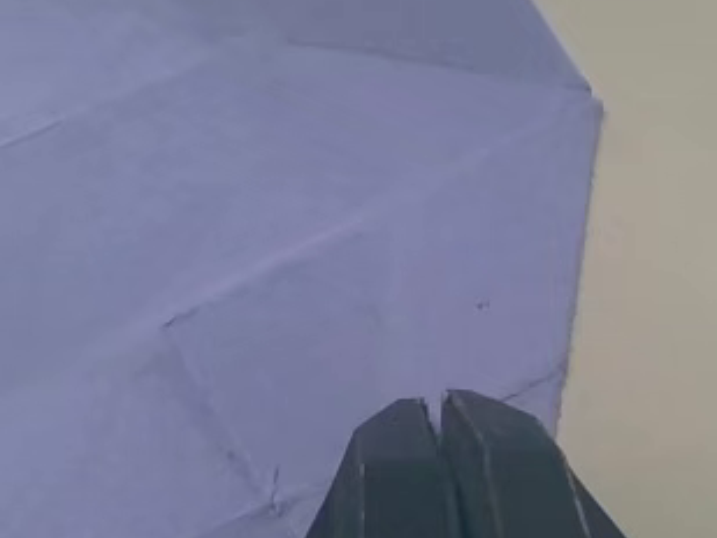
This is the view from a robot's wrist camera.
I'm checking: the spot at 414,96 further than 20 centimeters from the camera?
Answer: No
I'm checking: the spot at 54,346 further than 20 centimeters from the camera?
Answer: No
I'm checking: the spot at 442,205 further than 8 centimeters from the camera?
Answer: Yes
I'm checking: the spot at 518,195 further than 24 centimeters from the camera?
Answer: No
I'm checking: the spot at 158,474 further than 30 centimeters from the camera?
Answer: No
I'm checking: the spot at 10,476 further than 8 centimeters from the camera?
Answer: Yes
